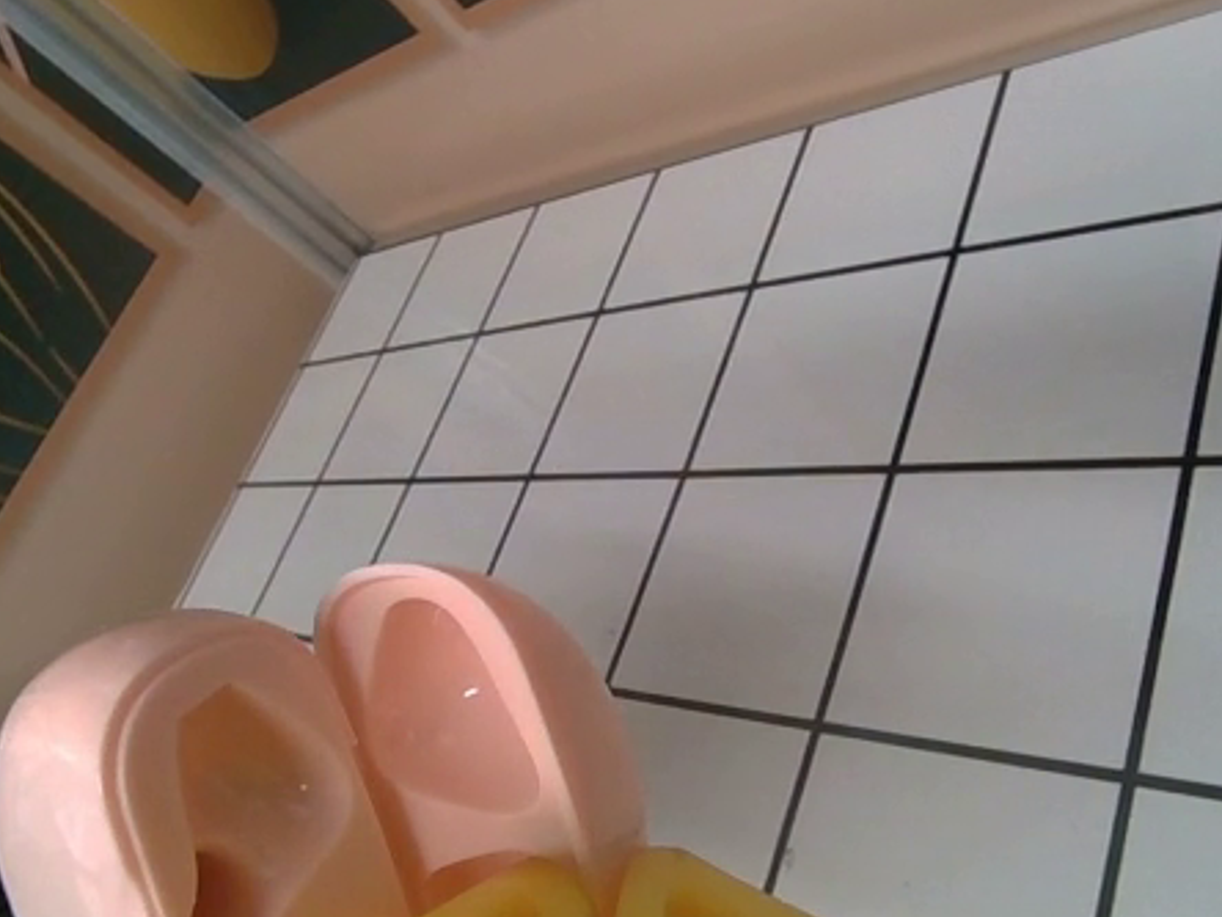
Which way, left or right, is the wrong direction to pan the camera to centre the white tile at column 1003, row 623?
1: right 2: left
2
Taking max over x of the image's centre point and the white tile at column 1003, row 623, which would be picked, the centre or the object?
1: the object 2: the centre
1
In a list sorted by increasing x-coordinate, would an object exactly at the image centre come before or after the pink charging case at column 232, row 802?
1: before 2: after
2
